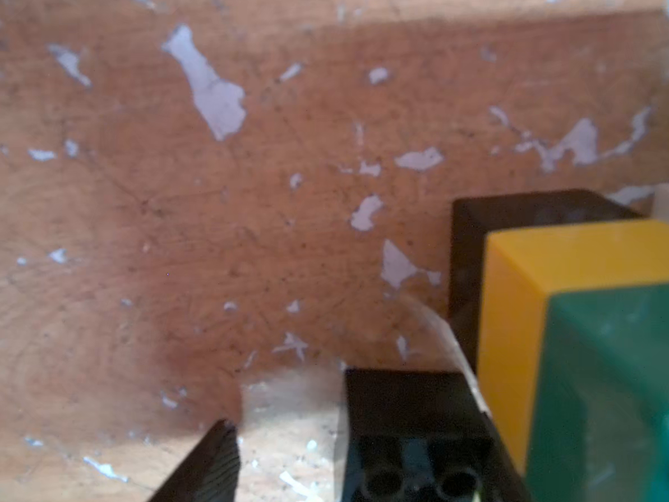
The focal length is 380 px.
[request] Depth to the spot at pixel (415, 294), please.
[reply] roughly 9.1 cm
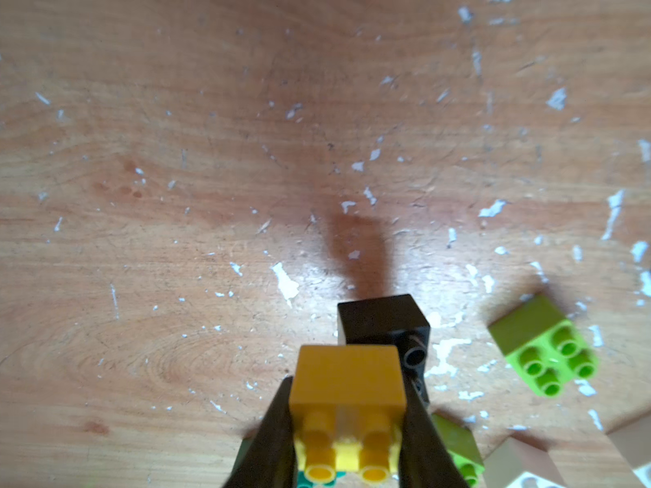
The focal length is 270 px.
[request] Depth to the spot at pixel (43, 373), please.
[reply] roughly 18.1 cm
